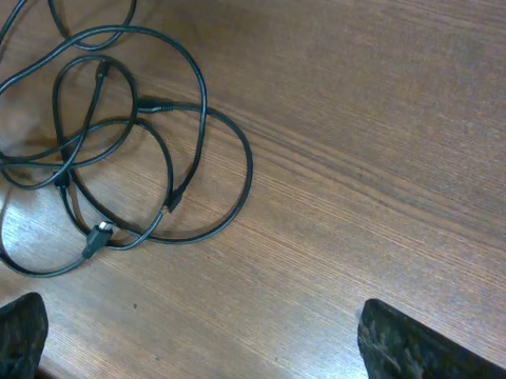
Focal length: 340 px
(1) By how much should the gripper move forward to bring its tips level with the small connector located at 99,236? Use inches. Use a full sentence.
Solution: In the gripper's forward direction, the gap from the tips to the small connector located at 99,236 measures 9.5 inches.
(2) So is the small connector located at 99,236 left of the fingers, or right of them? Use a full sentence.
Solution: The small connector located at 99,236 is positioned to the gripper's left.
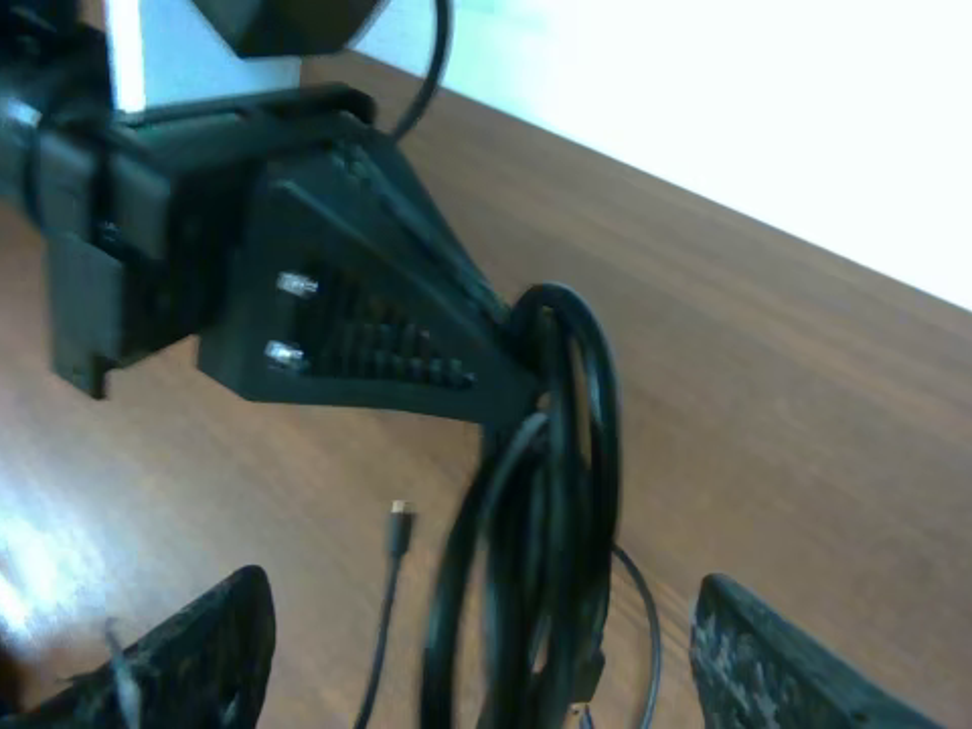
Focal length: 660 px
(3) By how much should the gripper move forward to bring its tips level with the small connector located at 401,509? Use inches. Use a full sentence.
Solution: In the gripper's forward direction, the gap from the tips to the small connector located at 401,509 measures 12.8 inches.
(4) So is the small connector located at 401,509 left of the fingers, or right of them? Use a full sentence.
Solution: The small connector located at 401,509 is positioned to the gripper's left.
